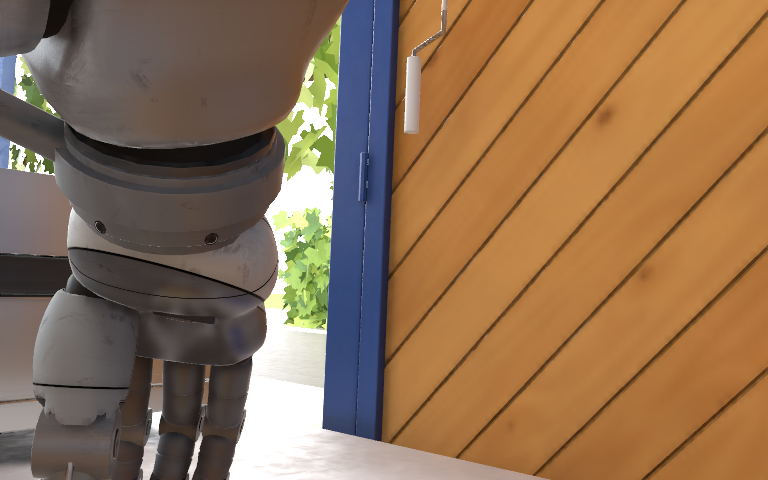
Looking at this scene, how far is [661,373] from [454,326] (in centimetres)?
30.2

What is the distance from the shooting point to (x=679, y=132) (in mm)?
873

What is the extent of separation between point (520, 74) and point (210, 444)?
2.668 ft

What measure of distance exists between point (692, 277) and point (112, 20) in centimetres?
83.1

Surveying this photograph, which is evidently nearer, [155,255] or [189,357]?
[155,255]

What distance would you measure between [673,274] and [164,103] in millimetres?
809

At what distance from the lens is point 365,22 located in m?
1.188

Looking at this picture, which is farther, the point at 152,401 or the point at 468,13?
the point at 468,13

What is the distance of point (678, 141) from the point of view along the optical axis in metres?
0.873

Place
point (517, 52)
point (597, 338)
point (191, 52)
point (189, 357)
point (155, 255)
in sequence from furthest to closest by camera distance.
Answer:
point (517, 52)
point (597, 338)
point (189, 357)
point (155, 255)
point (191, 52)

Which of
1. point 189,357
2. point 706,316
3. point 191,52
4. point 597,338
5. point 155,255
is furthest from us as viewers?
point 597,338

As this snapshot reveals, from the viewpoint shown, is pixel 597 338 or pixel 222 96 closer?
pixel 222 96

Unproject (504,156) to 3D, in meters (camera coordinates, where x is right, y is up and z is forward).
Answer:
(0.173, 0.120, 1.023)

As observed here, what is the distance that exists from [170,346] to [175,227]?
0.106m

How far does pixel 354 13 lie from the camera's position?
120.5 centimetres

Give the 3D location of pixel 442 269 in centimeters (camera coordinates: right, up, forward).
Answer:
(8.8, -4.4, 107.5)

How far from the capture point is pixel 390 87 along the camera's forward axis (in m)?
1.144

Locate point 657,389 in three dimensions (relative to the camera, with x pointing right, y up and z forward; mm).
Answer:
(333, -182, 868)

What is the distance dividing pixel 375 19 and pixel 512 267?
0.476 m

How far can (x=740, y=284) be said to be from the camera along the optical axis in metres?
0.819

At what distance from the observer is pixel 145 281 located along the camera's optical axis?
212mm

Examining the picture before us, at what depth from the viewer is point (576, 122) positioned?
37.71 inches

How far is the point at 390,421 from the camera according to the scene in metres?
1.116
